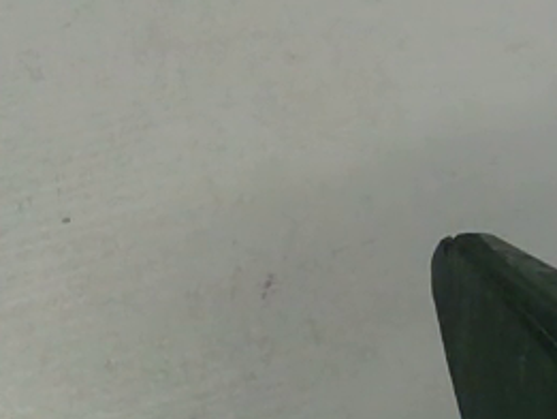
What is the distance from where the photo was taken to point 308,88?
0.283m

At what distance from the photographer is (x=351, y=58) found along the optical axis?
0.940ft

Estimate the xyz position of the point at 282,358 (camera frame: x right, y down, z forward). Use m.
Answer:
(0.000, 0.039, 0.253)

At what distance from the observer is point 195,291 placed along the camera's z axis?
26.1 centimetres

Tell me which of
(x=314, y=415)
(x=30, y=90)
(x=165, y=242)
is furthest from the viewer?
(x=30, y=90)

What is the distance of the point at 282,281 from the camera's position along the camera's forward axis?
0.857 ft

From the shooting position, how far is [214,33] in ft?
0.962

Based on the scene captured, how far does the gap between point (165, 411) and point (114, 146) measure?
0.266 feet

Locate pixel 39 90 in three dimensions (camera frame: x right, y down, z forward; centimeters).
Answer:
(-7.7, -3.8, 28.9)

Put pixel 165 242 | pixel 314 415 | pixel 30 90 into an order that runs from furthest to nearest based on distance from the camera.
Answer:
pixel 30 90 → pixel 165 242 → pixel 314 415

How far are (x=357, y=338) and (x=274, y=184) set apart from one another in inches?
1.98

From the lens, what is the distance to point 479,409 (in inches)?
5.39

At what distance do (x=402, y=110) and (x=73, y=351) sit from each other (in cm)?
11.8

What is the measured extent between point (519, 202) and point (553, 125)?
0.088ft

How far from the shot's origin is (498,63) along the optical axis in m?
0.283

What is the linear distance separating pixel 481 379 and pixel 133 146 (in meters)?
0.166

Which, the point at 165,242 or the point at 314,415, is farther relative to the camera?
the point at 165,242

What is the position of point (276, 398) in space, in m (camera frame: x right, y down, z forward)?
(-0.001, 0.049, 0.249)

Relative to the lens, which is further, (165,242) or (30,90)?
(30,90)

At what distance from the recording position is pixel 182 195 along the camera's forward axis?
0.272 metres

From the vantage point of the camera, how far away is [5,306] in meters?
0.263
